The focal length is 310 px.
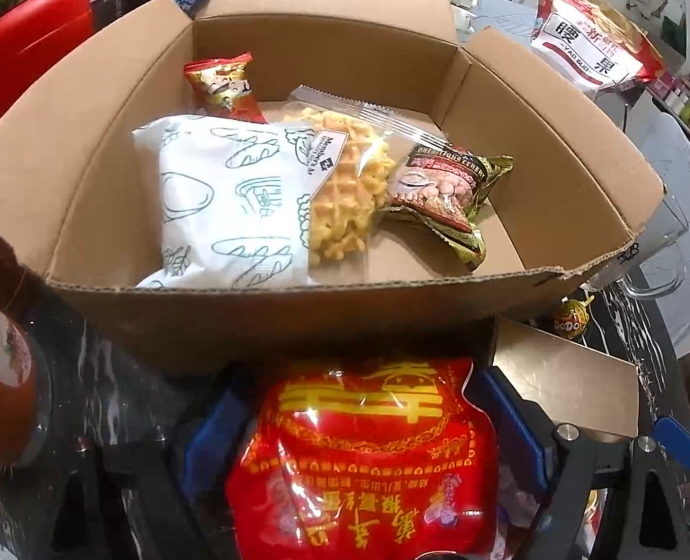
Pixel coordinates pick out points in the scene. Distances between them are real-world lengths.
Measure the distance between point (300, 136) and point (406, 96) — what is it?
19.2 cm

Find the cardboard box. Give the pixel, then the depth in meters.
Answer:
(311, 314), 0.074 meters

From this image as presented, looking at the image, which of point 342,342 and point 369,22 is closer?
point 342,342

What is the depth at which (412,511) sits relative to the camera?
0.07m

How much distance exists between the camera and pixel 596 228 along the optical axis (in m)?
0.14

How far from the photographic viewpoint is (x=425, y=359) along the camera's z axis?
0.343ft

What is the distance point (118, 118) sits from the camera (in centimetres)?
8.3

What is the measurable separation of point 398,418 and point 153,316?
7.3 cm

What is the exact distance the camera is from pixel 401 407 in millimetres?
89

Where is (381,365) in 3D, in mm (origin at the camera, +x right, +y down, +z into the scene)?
(12, 28, 100)

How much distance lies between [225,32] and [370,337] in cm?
24.5

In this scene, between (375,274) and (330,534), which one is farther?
(375,274)

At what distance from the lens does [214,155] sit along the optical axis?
0.10m

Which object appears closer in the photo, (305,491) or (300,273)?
(305,491)

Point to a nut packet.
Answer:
[439,192]

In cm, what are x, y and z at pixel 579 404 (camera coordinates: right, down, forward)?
(10.6, 5.7, 10.4)

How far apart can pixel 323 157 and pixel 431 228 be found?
0.07 meters

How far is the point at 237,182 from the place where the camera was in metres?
0.11

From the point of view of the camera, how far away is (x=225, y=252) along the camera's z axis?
3.98 inches

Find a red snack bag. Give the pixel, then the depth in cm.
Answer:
(364,475), 7.6 cm
